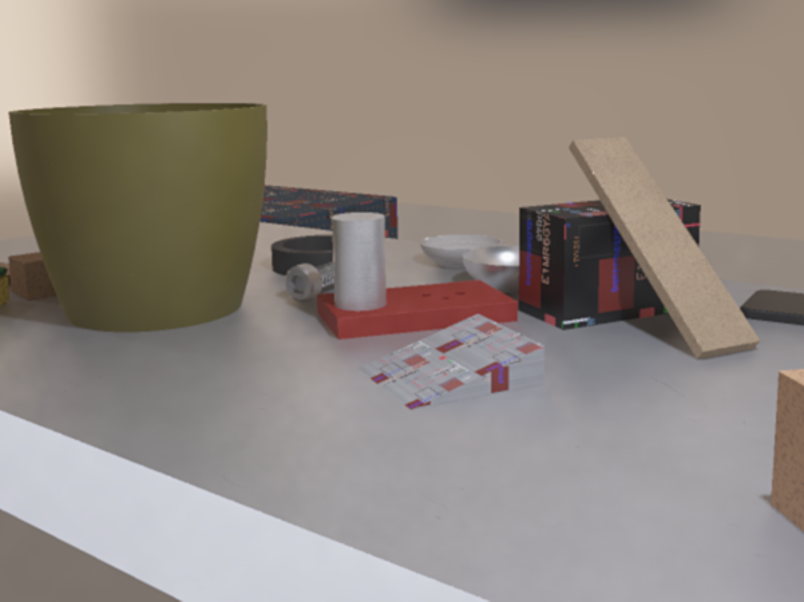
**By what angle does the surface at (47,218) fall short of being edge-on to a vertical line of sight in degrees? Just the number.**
10

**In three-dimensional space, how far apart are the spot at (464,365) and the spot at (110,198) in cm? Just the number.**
28.6

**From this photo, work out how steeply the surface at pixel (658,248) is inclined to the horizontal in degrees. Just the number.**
40

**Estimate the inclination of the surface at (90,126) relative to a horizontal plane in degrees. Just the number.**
88

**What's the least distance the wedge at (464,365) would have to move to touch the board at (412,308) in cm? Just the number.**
5.6

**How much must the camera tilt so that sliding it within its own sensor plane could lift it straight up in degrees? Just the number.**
14

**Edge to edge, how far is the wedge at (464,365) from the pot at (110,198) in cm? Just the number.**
16.7

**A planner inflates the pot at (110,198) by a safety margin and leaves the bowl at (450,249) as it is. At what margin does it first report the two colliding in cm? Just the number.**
18.4

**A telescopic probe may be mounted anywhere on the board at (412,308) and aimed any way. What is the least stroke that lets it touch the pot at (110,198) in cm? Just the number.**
6.2

